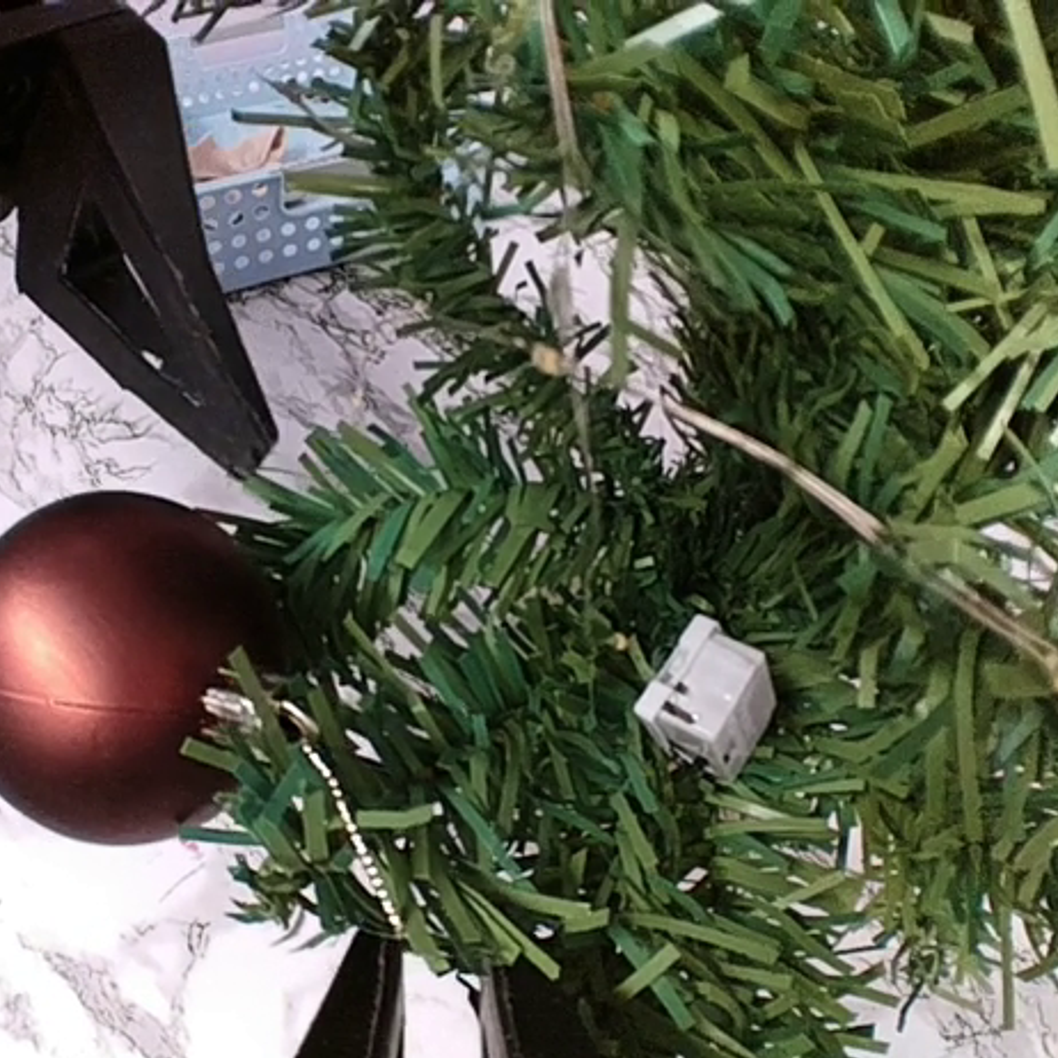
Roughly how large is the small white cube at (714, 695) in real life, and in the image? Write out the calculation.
Physical size ~ 1.9 cm
Edge pixels: (677, 754), (747, 646)
Size in the image = sqrt((747 - 677)**2 + (754 - 646)**2) = 129 px
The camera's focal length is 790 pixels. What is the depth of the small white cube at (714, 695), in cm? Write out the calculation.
Distance from the camera = focal length * physical size / size in the image = 790 * 1.9 / 129 = 11.6 cm
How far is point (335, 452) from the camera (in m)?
0.137
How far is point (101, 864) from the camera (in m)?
0.263
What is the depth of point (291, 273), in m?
0.459
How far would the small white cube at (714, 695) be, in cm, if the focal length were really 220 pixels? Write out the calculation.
Distance from the camera = focal length * physical size / size in the image = 220 * 1.9 / 129 = 3.2 cm
